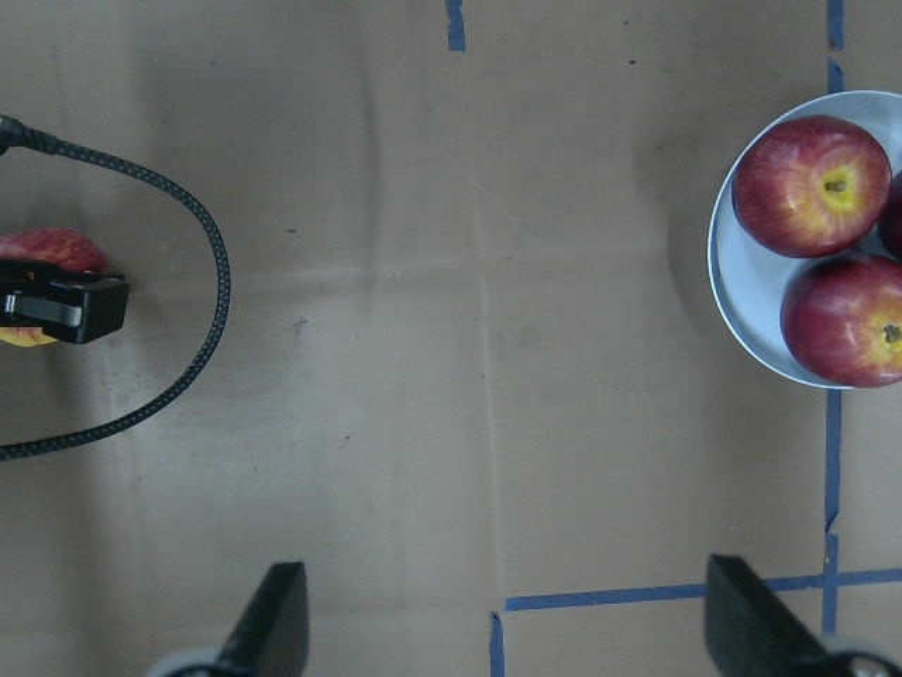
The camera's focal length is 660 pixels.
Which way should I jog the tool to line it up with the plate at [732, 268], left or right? Right.
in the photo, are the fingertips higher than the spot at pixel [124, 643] Yes.
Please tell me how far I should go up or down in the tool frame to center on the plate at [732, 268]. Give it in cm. Up 7.3 centimeters.
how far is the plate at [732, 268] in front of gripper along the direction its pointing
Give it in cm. 26.7 centimeters.
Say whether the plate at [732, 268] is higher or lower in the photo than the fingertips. Higher.
